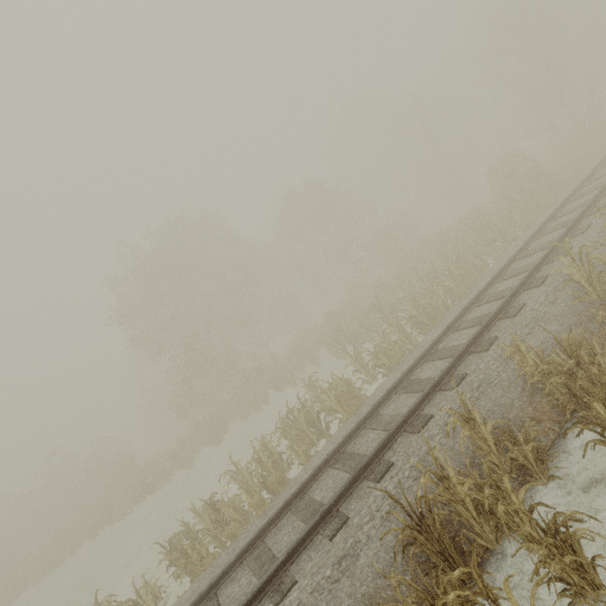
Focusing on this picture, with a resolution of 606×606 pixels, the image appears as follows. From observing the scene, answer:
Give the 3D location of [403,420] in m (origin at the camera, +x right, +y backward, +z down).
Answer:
(1.97, -7.32, 2.32)

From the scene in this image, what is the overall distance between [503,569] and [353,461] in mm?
3329

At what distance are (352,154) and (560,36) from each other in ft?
62.9

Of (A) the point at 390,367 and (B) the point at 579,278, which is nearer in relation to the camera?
(B) the point at 579,278

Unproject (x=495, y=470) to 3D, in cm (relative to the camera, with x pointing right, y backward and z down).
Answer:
(268, -519, 235)

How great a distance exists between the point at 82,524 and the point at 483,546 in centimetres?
2987

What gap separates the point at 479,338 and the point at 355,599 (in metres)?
5.92

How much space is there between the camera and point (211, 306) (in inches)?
1048

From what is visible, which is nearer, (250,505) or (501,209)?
(250,505)

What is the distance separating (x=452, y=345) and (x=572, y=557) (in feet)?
20.4

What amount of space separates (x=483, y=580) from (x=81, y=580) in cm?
2526

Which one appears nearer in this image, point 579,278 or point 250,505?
point 579,278

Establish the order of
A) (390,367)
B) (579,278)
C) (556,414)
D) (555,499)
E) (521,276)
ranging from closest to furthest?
(555,499) → (556,414) → (579,278) → (521,276) → (390,367)

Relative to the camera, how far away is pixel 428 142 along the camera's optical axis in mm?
30233

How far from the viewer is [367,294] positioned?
27741 millimetres

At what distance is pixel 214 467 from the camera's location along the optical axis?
19935 millimetres

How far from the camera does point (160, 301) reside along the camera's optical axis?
24.6 m

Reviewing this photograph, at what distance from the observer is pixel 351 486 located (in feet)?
21.8

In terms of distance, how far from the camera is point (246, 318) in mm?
29943

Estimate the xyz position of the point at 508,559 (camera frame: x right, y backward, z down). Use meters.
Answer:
(2.58, -4.59, 3.23)

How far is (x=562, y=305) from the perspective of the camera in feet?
25.8

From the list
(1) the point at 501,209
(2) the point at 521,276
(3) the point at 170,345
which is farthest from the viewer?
(3) the point at 170,345
